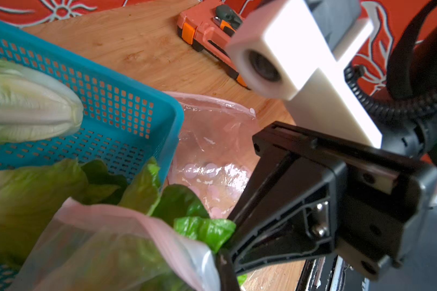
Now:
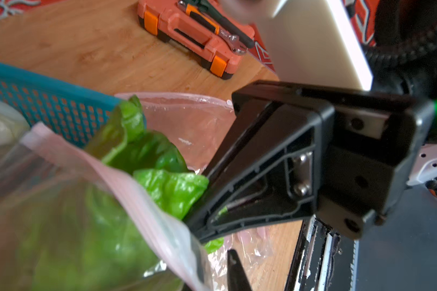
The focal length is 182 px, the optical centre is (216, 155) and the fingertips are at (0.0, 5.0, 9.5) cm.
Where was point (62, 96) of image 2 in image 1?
[116, 86]
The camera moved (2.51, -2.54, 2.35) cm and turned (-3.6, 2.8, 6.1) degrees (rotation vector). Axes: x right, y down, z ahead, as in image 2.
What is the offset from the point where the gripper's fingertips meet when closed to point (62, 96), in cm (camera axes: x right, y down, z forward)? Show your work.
In image 1: (116, 86)
Lens distortion: small
With the camera's turn undone = (116, 86) rotated by (3.6, -2.8, -6.1) degrees = (94, 83)
Parallax in x = 94 - 62 = 32 px
Pixels from centre = 94 - 216 = -122 px
Depth = (focal length × move right - pixels from centre × move ahead) / parallax = (182 × 2.51 - (-122) × 2.35) / 32 = (456.82 - (-286.7)) / 32 = 743.52 / 32 = 23.2 cm
Right of the camera ≈ -19.7 cm
Down from the camera ≈ -7.1 cm
From the fingertips = (right, down, depth) - fingertips = (-19.7, -7.1, 23.2) - (0.0, 5.0, 9.5) = (-19.7, -12.1, 13.7) cm
Is that point where the fingertips would close? no
